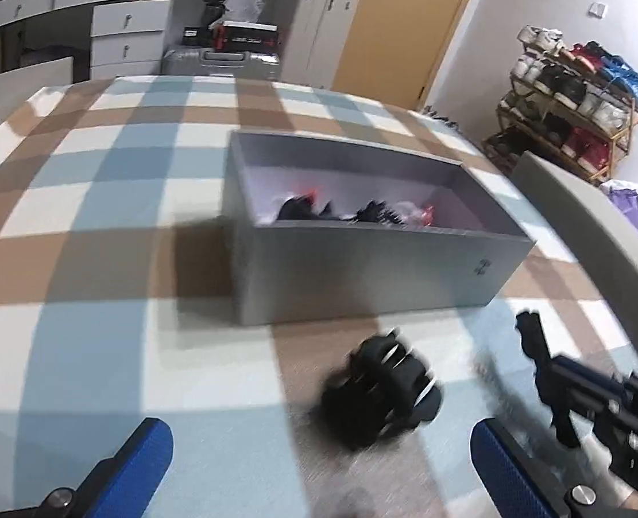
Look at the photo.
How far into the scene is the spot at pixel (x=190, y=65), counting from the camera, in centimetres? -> 118.0 centimetres.
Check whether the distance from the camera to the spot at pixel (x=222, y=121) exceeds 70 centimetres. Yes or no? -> No.
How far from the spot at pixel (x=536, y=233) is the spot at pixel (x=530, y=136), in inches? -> 54.6 inches.
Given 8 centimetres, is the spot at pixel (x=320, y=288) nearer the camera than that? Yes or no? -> No.
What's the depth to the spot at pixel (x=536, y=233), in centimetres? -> 38.0 centimetres.
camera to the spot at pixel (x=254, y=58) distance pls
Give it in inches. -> 48.9 inches.
